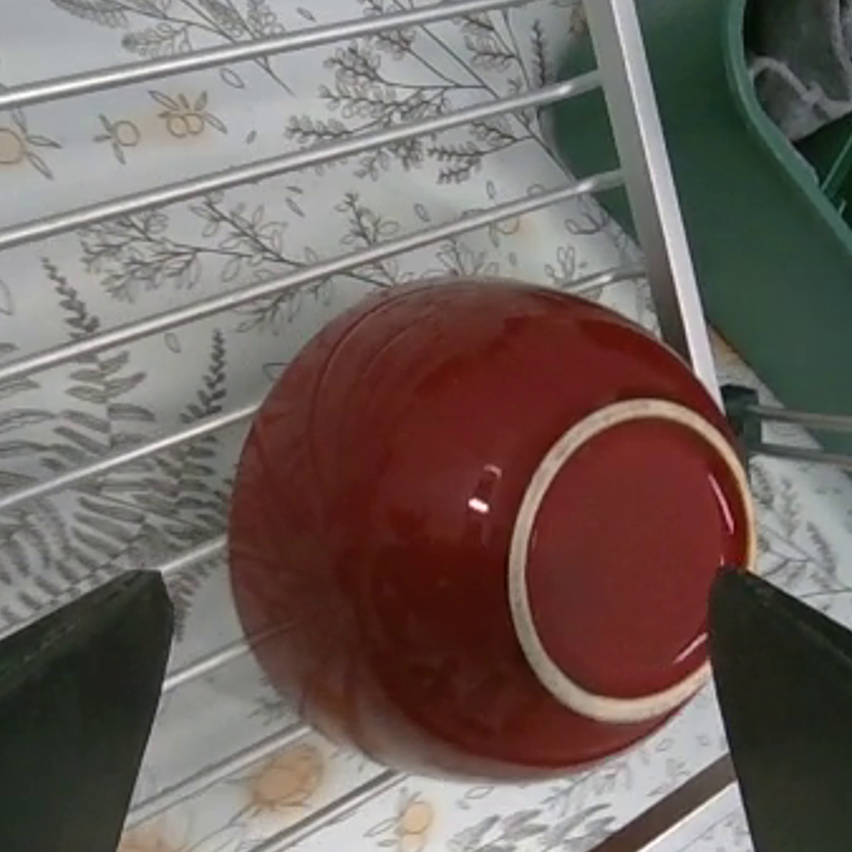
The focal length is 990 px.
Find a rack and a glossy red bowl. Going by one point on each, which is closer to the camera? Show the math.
Rack: pixel (656, 202), depth ≈ 22.9 cm
Glossy red bowl: pixel (482, 553), depth ≈ 16.5 cm
Comparison: 16.5 < 22.9
Closer: glossy red bowl
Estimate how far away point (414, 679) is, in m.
0.174
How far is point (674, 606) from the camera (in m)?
0.184
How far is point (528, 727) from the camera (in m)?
0.180
